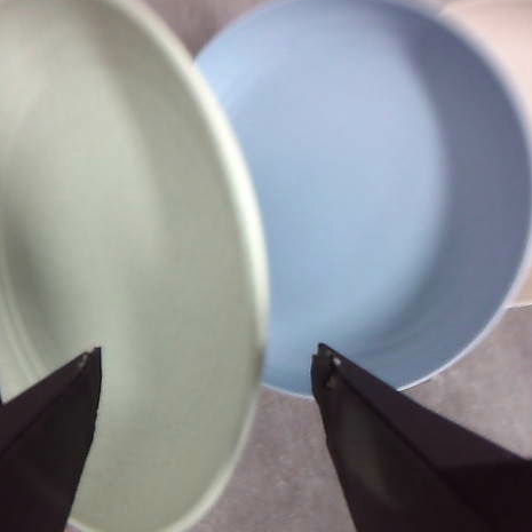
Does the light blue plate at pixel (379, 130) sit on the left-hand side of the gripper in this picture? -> nope
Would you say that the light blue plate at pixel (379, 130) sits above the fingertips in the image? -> yep
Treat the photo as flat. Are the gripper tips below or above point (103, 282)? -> below
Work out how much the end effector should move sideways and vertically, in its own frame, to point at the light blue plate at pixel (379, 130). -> 0.083 m right, 0.041 m up
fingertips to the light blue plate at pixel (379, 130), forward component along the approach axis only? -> 0.145 m
